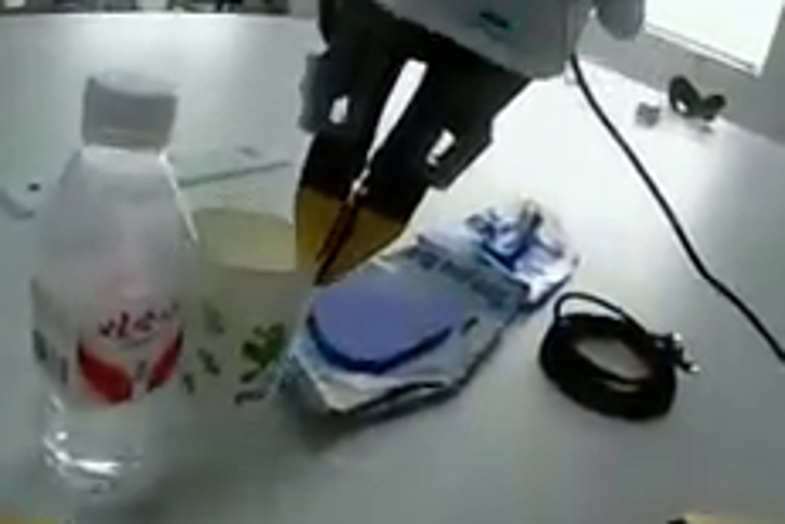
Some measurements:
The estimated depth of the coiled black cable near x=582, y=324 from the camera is 51.9 centimeters.
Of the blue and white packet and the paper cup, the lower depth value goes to the paper cup.
